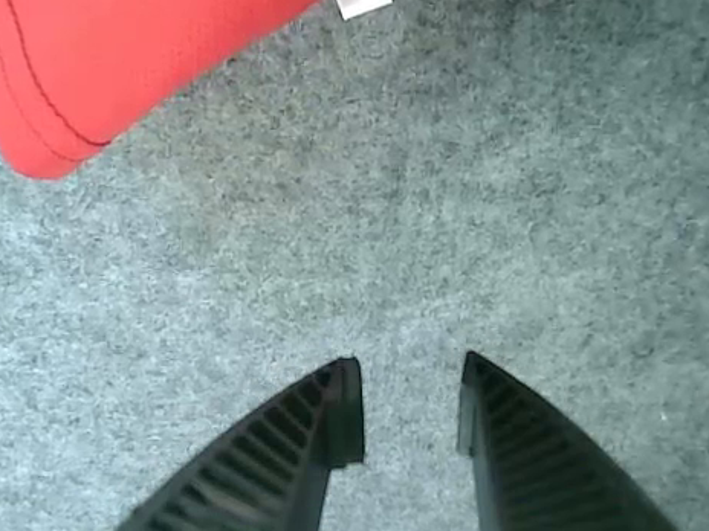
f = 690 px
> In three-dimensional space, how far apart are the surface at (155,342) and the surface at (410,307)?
I'd say 3 inches.
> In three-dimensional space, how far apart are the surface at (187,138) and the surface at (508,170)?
I'd say 4 inches.
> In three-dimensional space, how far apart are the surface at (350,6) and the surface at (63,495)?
I'd say 7 inches.
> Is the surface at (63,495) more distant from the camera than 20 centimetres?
Yep
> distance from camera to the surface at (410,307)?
Depth: 8 inches.
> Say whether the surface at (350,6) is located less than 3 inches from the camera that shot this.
Nope
